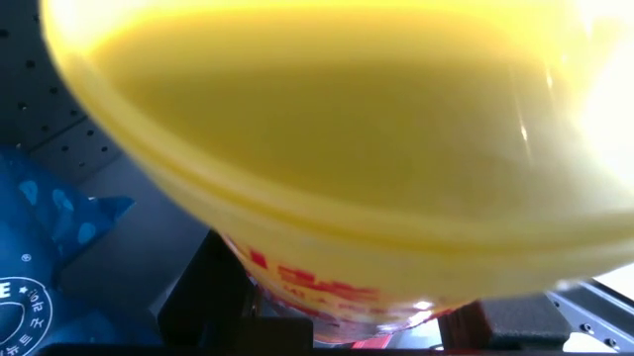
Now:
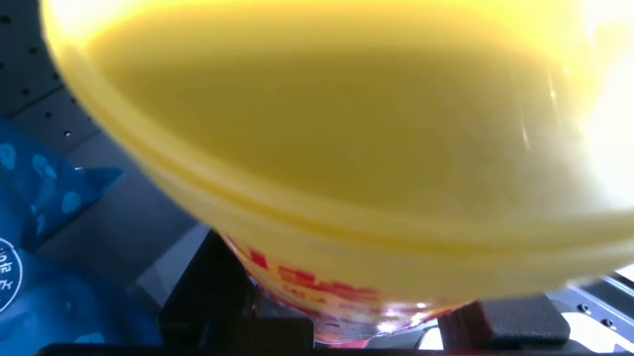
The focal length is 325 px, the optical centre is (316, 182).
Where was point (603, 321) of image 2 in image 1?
[606, 341]
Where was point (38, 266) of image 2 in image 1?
[65, 304]
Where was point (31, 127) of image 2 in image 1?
[48, 160]
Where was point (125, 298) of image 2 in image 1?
[142, 329]
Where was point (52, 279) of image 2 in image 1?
[77, 315]
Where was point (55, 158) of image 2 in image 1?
[73, 191]
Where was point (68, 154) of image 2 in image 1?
[83, 184]
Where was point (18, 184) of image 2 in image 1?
[39, 218]
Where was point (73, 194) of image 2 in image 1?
[88, 224]
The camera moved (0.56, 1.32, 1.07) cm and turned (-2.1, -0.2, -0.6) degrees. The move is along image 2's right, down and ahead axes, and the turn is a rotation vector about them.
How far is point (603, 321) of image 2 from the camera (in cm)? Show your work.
Same point in image 1: (606, 341)
Lens distortion: small
Corrected for the turn = (606, 341) rotated by (2.1, 0.2, 0.6) degrees = (601, 330)
Shift in y = 330 - 321 = 9 px, too small to triangulate
Depth ≈ 35.1 cm
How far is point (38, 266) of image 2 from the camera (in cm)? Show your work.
Same point in image 1: (65, 304)
Lens distortion: small
Corrected for the turn = (65, 304) rotated by (2.1, 0.2, 0.6) degrees = (69, 288)
Shift in x = 69 - 38 = 31 px
Pixels from centre = 69 - 316 = -247 px
Depth = (focal length * move right - pixels from centre * move ahead) / shift = (325 * 0.56 - (-247) * 1.07) / 31 = (182 - (-264.29)) / 31 = 446.29 / 31 = 14.4 cm
